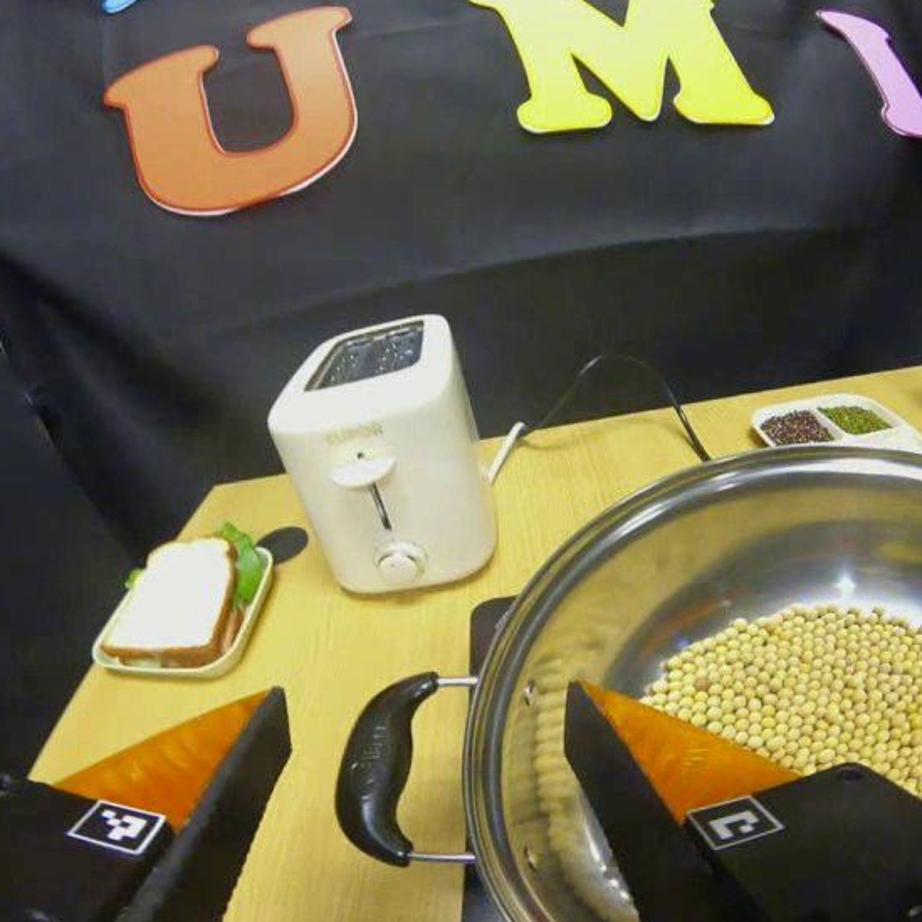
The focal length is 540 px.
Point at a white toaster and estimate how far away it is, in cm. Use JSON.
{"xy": [368, 417], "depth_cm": 28.3}
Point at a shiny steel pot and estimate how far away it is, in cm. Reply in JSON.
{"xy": [728, 548], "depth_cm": 20.6}
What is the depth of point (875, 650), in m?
0.159
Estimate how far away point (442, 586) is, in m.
0.357
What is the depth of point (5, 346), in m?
0.494
